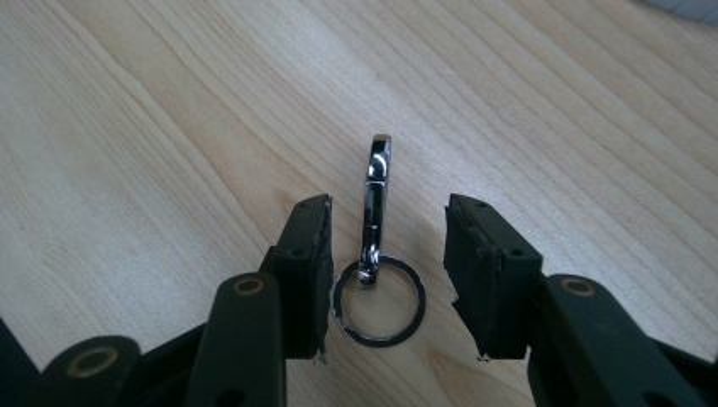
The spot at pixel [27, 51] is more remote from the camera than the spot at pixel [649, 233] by 2.3 cm.
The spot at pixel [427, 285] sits 12.3 cm from the camera.
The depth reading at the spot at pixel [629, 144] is 12.7 cm.
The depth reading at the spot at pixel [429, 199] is 12.7 cm.
